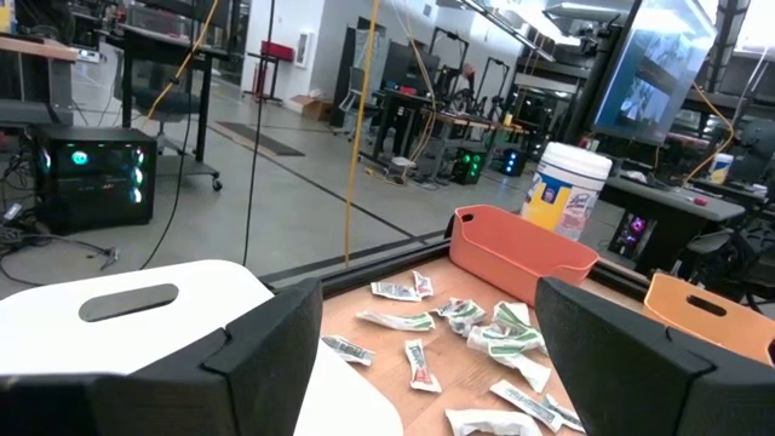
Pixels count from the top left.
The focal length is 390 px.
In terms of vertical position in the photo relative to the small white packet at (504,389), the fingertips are further up.
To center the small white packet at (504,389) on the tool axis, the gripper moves 9.1 cm to the right and 20.4 cm down.
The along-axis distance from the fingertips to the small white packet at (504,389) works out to 18.1 cm.
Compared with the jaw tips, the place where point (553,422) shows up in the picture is lower.
